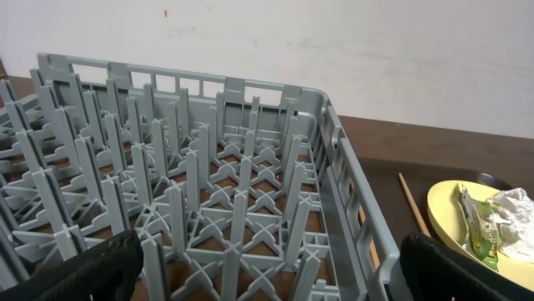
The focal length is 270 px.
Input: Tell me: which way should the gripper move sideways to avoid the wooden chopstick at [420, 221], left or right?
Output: Left.
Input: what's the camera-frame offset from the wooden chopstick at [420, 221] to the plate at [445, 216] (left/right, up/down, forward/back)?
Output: 42 mm right, 3 mm up and 13 mm forward.
